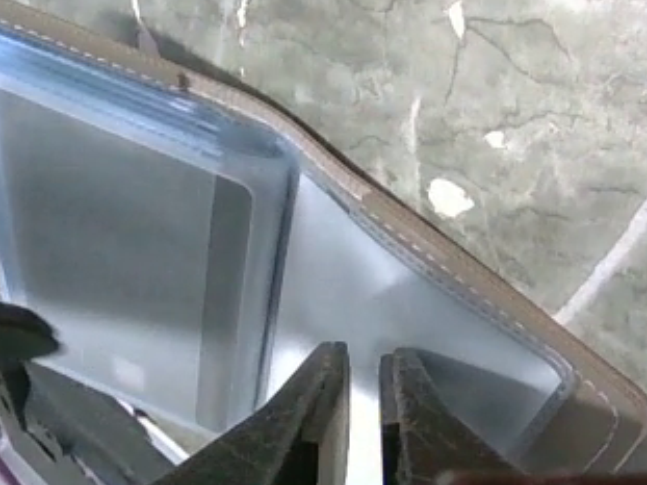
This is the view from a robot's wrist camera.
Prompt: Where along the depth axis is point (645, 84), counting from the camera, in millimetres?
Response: 96 millimetres.

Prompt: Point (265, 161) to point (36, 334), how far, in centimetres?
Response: 6.9 centimetres.

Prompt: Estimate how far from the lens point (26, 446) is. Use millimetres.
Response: 407 millimetres.

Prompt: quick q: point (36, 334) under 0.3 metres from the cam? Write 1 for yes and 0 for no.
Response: 1

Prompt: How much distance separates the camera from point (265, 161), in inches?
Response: 5.9 inches.

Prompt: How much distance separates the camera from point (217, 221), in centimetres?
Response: 16.0 centimetres.

